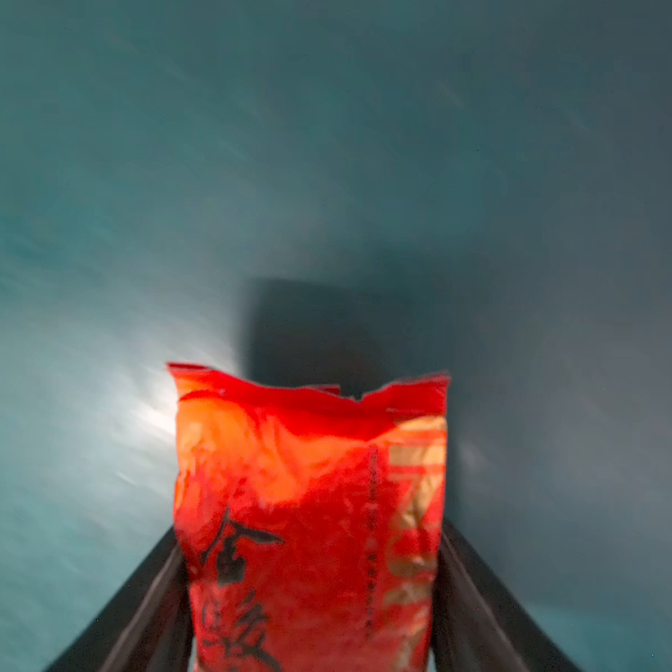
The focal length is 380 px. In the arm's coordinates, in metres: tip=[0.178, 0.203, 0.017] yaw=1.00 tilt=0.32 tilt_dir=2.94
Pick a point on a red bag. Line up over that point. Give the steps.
Red bag: pixel (312, 479)
Spot straight below the gripper: (303, 541)
Offset right in the picture ≈ 0.004 m
Offset up in the picture ≈ 0.029 m
Picture right, in the arm's axes = (cos(yaw), sin(yaw)) = (cos(1.00), sin(1.00)) = (0.540, 0.841)
Picture up, in the arm's axes = (-sin(yaw), cos(yaw)) = (-0.841, 0.540)
Move = offset right × picture right + offset up × picture up = 0.004 × (0.540, 0.841) + 0.029 × (-0.841, 0.540) = (-0.022, 0.019) m
Target = tip + move = (0.178, 0.203) + (-0.022, 0.019) = (0.156, 0.222) m
Length of the move = √((-0.022)² + 0.019²) = 0.029 m
Lined up before the move (within 0.02 m)? 0.029 ≥ 0.02, so no
